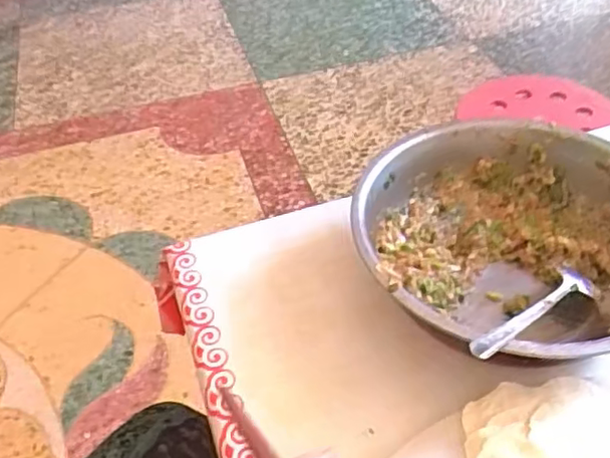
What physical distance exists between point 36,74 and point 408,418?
202.5 centimetres

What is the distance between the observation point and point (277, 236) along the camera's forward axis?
0.583 metres

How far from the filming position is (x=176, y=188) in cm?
163.3

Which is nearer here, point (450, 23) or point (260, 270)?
point (260, 270)

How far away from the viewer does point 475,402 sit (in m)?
0.421

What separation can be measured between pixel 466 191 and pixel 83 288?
1.048 m

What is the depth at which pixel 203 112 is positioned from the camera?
6.121 feet

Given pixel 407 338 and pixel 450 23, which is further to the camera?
pixel 450 23

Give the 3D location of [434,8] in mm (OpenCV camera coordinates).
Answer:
(493, -835, 2390)

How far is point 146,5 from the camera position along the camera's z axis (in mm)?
2471

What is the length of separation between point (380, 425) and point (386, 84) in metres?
1.632

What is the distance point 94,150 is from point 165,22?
2.634 feet

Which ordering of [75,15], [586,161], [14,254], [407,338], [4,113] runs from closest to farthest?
[407,338]
[586,161]
[14,254]
[4,113]
[75,15]

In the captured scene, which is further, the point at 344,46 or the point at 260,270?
the point at 344,46

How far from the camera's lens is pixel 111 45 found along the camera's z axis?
7.319 ft

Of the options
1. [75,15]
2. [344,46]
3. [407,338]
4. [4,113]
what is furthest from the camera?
[75,15]

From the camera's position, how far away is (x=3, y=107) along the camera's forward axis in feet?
6.396

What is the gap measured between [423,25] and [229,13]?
2.584 ft

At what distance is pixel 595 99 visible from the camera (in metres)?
1.249

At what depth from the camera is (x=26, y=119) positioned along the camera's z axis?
6.261 ft

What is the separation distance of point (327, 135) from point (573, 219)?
4.225 ft

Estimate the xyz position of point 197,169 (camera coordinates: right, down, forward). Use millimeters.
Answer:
(-282, -156, 1669)

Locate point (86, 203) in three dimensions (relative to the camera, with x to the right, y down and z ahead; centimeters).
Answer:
(-55.2, -6.5, 162.5)
